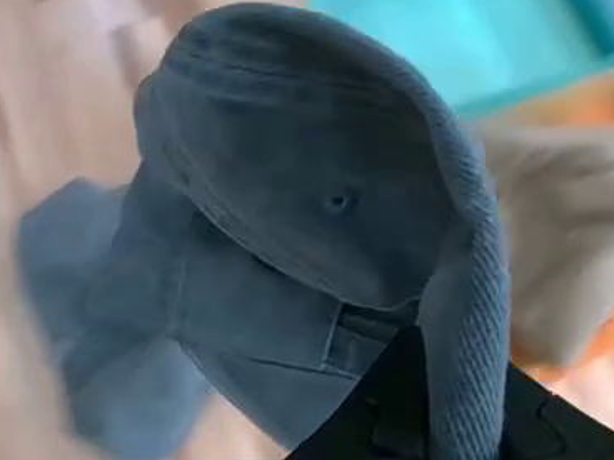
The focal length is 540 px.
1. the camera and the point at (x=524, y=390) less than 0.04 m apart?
No.
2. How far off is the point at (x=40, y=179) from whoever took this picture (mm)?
Depth: 433 mm.
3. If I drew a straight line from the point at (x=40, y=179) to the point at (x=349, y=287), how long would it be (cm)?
Straight line: 36.2 cm.
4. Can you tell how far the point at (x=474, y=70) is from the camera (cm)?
Depth: 47.4 cm.
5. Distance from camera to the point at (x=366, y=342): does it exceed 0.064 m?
Yes.
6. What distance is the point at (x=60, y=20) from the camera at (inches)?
The point at (x=60, y=20) sits about 18.9 in away.
